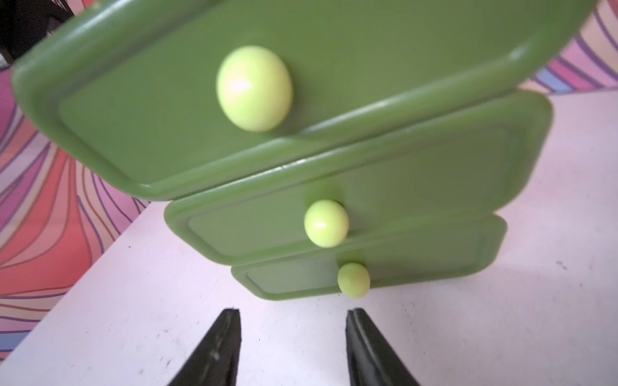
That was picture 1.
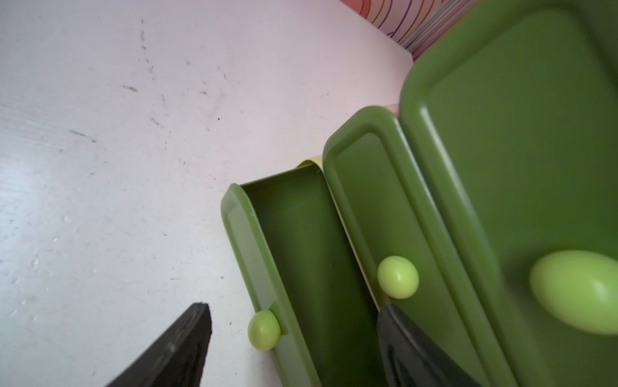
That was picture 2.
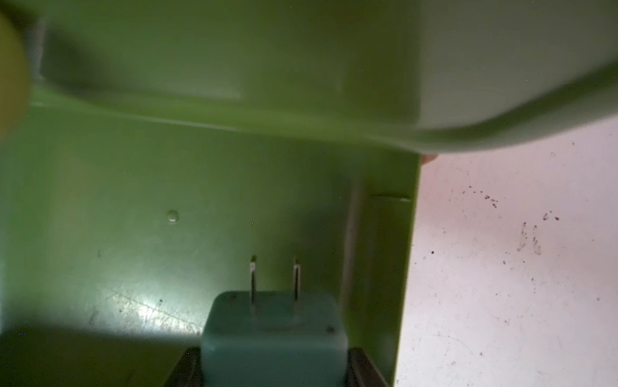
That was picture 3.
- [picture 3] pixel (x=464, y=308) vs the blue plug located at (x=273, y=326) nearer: The blue plug located at (x=273, y=326)
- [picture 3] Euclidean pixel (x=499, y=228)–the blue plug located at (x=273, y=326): 227 mm
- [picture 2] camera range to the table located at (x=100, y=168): 168 mm
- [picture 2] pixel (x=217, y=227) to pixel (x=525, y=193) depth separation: 112 mm
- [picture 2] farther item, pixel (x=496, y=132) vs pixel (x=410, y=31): Pixel (x=410, y=31)
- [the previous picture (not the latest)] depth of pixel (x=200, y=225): 191 mm
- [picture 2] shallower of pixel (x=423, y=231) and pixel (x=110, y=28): Pixel (x=423, y=231)
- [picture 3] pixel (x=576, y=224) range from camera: 254 mm
